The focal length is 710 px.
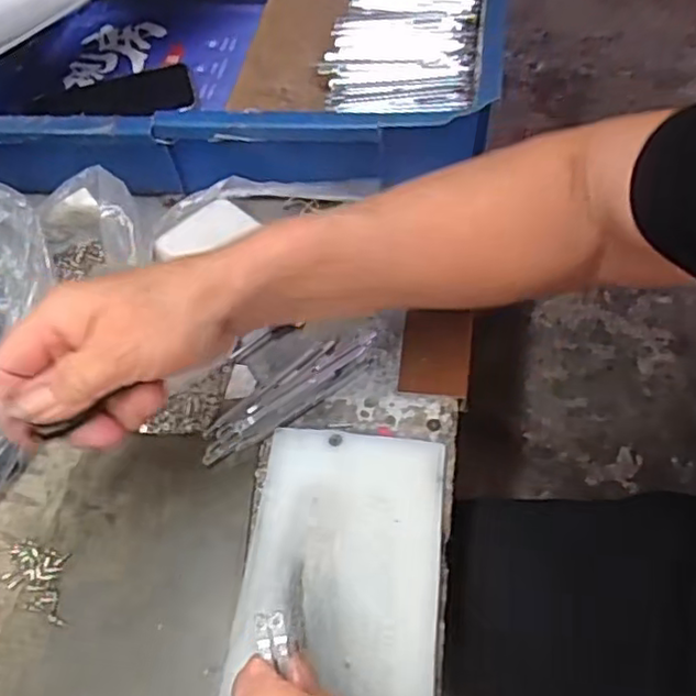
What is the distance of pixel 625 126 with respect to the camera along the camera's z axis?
330mm

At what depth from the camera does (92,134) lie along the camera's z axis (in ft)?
1.50

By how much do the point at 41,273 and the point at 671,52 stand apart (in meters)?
1.46

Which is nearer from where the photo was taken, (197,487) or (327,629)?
(327,629)

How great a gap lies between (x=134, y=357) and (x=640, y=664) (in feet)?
1.12

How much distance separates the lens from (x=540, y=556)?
44.3 cm

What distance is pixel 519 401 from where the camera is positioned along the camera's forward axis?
1098 mm

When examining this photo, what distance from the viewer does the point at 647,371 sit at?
1.10m

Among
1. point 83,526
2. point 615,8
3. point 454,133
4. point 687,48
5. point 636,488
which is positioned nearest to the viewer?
point 83,526

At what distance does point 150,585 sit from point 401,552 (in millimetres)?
127

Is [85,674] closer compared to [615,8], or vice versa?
[85,674]

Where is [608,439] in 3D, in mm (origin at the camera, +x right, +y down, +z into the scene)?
(380, 134, 1058)

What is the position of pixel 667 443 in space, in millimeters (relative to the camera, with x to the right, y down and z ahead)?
(454, 137, 1034)

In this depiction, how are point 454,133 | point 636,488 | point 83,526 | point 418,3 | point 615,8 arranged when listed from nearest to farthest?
point 83,526 → point 454,133 → point 418,3 → point 636,488 → point 615,8

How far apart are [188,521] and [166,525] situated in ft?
0.04

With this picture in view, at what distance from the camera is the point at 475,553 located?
0.45m

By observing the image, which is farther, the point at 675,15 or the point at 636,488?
the point at 675,15

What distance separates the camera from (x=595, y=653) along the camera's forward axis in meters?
0.43

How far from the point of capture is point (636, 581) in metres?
0.43

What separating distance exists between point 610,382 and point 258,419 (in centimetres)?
84.0

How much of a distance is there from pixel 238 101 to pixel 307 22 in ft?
0.41

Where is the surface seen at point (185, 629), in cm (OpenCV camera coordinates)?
(-7.8, 13.5, 33.4)

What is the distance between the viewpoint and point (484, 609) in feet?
1.45
